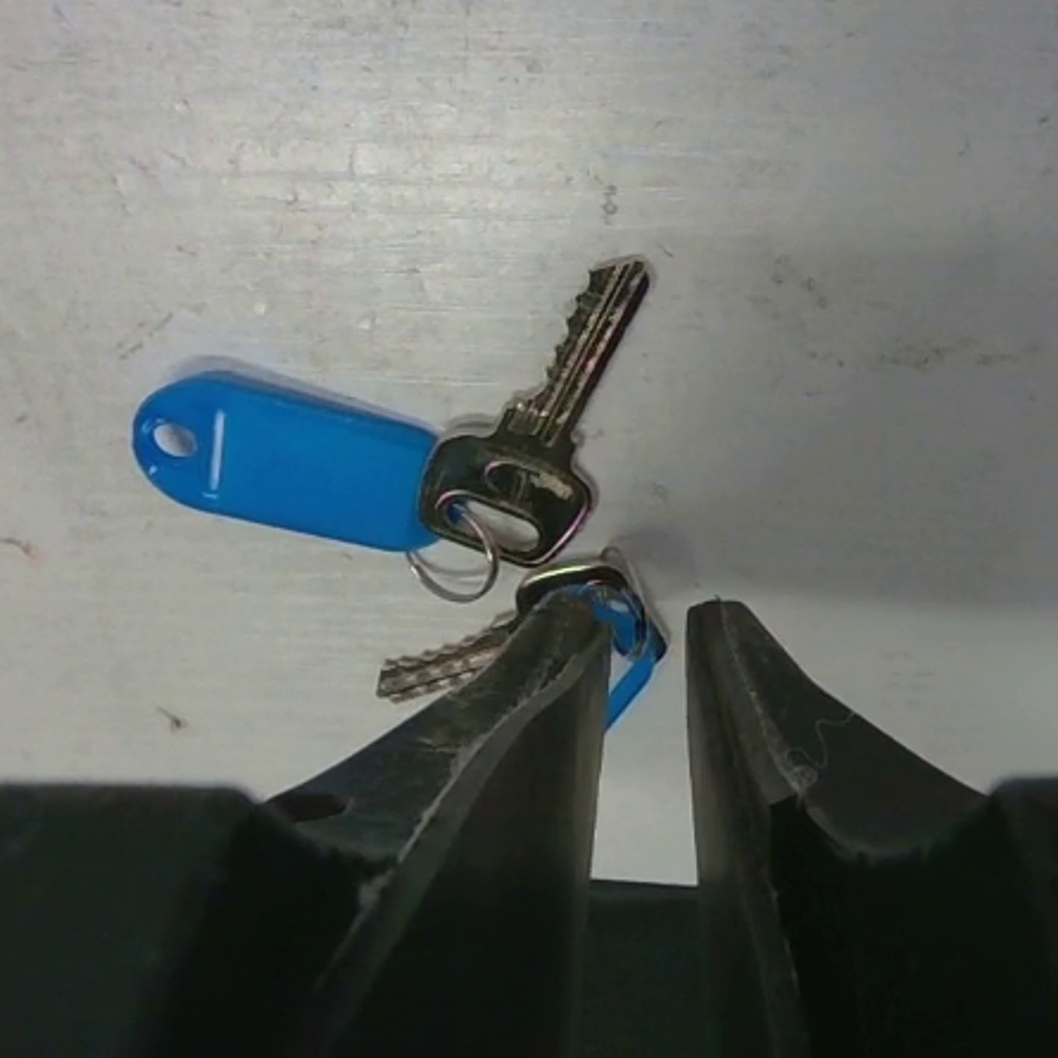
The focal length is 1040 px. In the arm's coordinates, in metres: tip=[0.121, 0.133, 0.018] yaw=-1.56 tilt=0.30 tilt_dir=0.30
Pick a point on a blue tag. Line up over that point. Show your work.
Blue tag: at (274, 457)
Spot straight below the gripper: (651, 551)
Gap right in the image ≈ -0.055 m
Gap up in the image ≈ 0.017 m
Image right, in the arm's axes = (cos(yaw), sin(yaw)) = (cos(-1.56), sin(-1.56)) = (0.011, -1.000)
Image up, in the arm's axes = (-sin(yaw), cos(yaw)) = (1.000, 0.011)
Move = gap right · image right + gap up · image up = -0.055 · (0.011, -1.000) + 0.017 · (1.000, 0.011) = (0.016, 0.055) m
Goal = tip + move = (0.121, 0.133) + (0.016, 0.055) = (0.137, 0.188) m
Length of the move = √(0.016² + 0.055²) = 0.057 m
Lined up before the move (within 0.02 m)? 0.057 ≥ 0.02, so no
